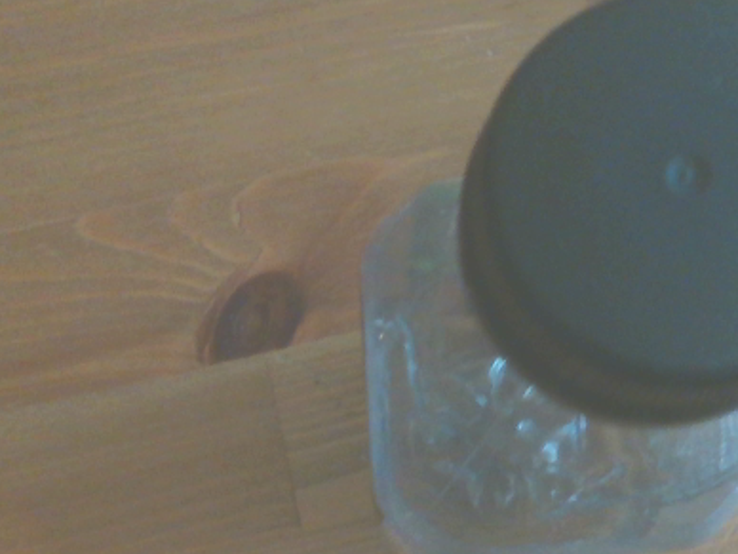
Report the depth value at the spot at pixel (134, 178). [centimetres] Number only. 31.2
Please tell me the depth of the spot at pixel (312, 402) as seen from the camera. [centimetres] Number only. 29.7
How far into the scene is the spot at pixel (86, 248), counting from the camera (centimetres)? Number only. 30.8
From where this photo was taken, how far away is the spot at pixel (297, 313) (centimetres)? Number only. 30.3
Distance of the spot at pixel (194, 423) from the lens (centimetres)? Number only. 29.7
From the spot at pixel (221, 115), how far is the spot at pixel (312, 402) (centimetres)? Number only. 8.2
